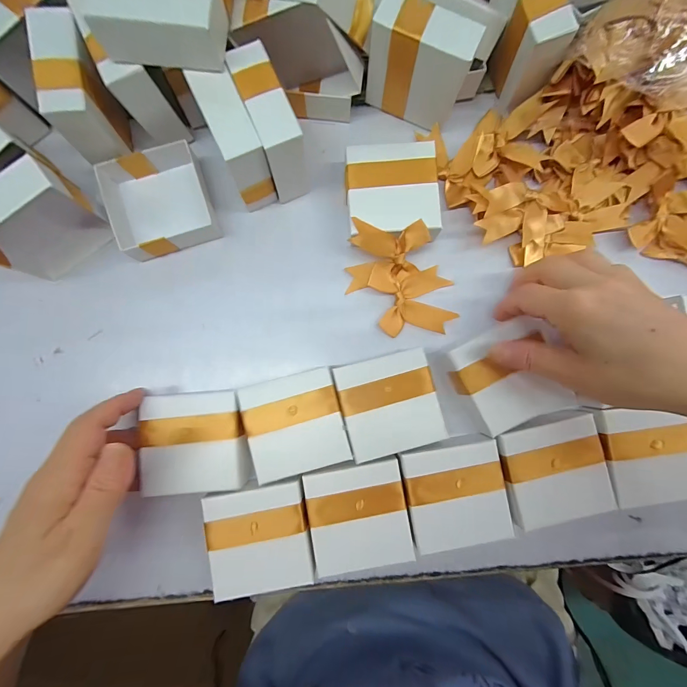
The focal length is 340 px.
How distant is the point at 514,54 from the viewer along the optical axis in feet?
0.811

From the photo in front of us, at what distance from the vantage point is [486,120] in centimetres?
28.4

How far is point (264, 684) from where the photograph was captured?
12.04 inches

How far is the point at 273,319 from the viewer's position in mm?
280

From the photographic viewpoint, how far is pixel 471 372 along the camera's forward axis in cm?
25.1

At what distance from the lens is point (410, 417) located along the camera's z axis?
0.815 feet

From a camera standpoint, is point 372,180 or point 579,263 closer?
point 579,263

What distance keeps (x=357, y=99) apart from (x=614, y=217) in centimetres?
23.1

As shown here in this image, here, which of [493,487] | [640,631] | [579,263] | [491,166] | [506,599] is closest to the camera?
[579,263]

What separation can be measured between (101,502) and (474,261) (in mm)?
305

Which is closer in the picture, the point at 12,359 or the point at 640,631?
the point at 12,359

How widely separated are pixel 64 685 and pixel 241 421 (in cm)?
58.0

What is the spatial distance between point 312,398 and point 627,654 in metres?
1.476

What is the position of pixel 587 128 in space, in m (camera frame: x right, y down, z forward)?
(0.195, -0.171, 0.271)

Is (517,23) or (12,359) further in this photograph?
(12,359)

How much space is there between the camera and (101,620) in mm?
517

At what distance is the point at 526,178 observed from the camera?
0.936 ft

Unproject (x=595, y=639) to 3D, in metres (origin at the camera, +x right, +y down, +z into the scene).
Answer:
(0.792, 0.930, 1.066)

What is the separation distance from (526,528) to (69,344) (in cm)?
58.0

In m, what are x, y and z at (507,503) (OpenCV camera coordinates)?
(0.117, 0.115, 0.243)

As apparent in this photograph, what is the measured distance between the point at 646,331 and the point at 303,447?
212 mm

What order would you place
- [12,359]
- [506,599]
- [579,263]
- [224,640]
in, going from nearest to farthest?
[579,263], [506,599], [224,640], [12,359]

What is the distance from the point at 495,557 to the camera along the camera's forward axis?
10.38 inches
